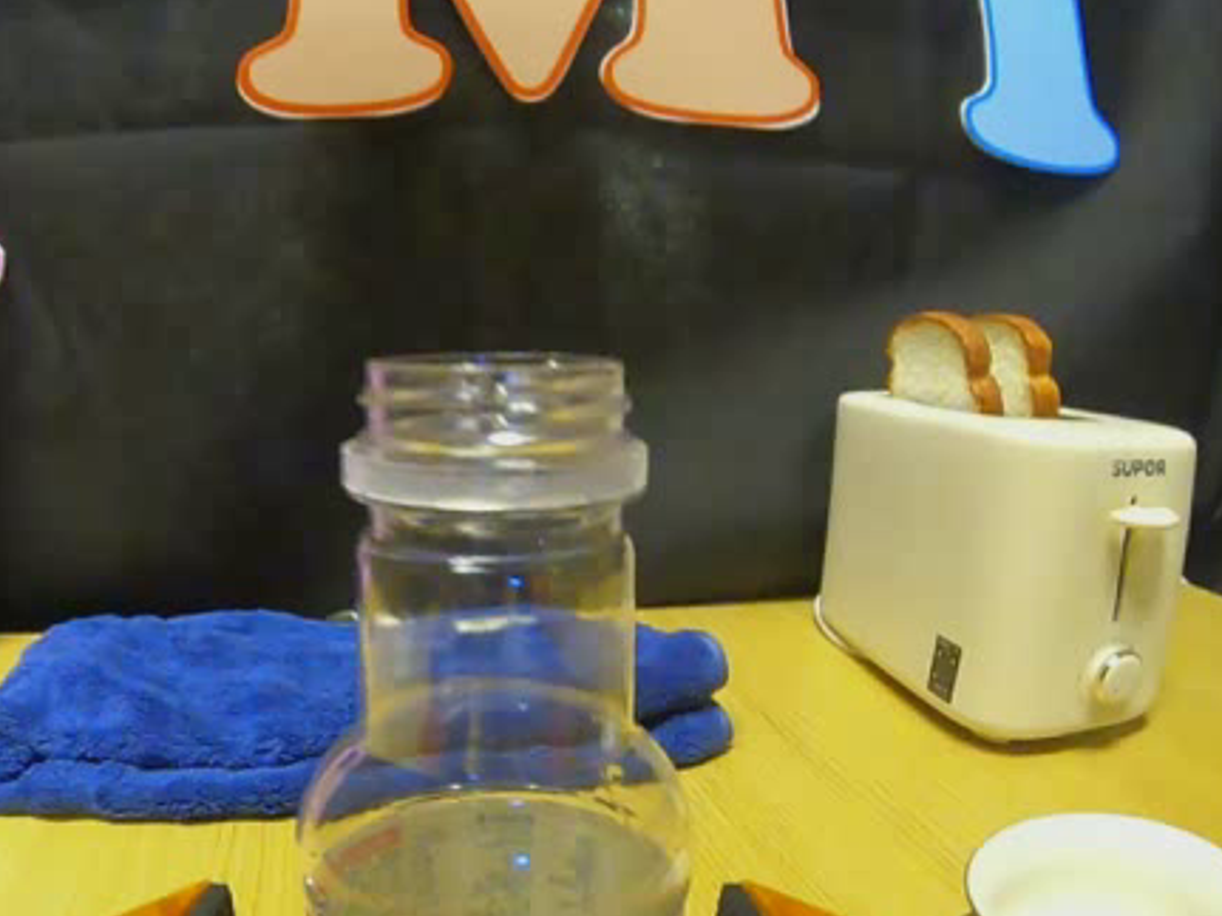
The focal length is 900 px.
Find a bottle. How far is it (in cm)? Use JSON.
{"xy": [491, 823], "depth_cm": 10.5}
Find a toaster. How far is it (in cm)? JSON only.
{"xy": [1007, 517], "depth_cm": 33.3}
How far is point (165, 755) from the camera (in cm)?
32.3
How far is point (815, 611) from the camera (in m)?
0.548
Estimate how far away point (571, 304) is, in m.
0.489
